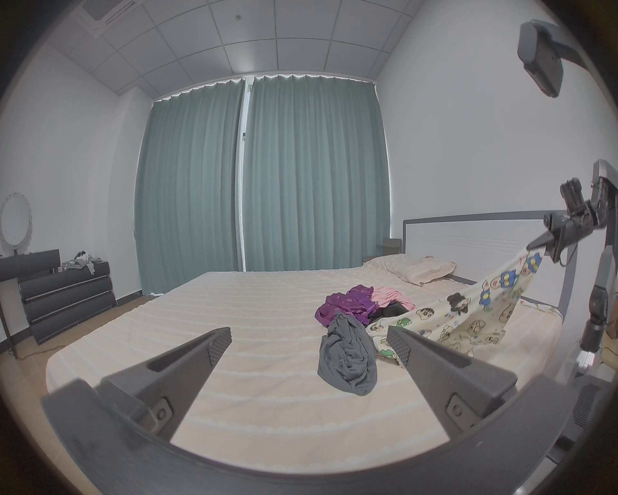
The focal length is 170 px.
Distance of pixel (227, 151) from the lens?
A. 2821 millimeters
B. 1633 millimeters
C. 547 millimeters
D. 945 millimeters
B.
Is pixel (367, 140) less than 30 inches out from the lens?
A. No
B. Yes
A.
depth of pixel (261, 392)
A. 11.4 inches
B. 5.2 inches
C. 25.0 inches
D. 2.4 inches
A.
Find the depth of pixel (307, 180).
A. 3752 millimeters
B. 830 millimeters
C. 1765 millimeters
C.
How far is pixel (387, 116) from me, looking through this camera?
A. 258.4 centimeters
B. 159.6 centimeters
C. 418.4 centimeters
B.
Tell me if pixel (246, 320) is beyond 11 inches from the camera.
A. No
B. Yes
B.
